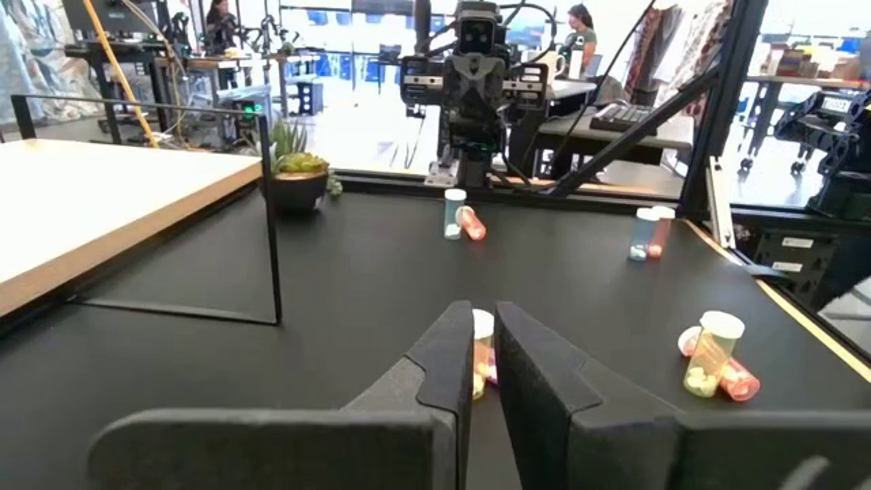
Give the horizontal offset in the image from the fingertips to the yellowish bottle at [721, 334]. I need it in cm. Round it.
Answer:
19 cm right
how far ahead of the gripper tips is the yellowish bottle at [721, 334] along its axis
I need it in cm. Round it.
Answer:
About 17 cm
